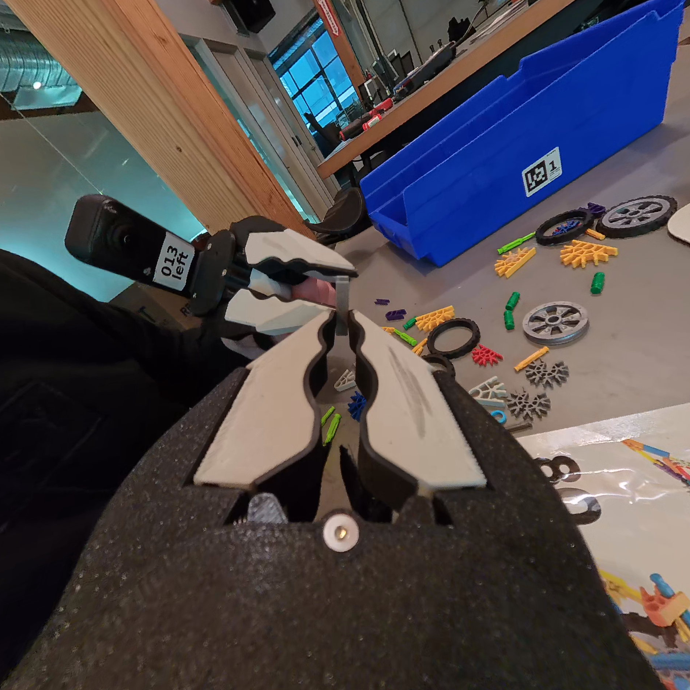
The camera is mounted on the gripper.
Question: Verify: the surface at (126, 306) has smaller depth from the camera than the surface at (139, 31). (Y/N)
Answer: N

Question: Give me the depth of the surface at (674, 375). Report lengths in cm. A rough figure will do. Just the number.
Answer: 15

Question: What's the depth to the surface at (30, 167) in cm? A rough figure will do. Just the number.
Answer: 162

Question: the surface at (601, 45) vs the surface at (137, 588), which is further away
Answer: surface at (601, 45)

Question: In this picture, how far from the camera is the surface at (451, 229) in cm? A rough figure will do. Just the number.
Answer: 32

Question: Roughly how far is the surface at (30, 167) from the surface at (126, 306) in the actual scene in cm? A rough figure will do. Just the number.
Answer: 93

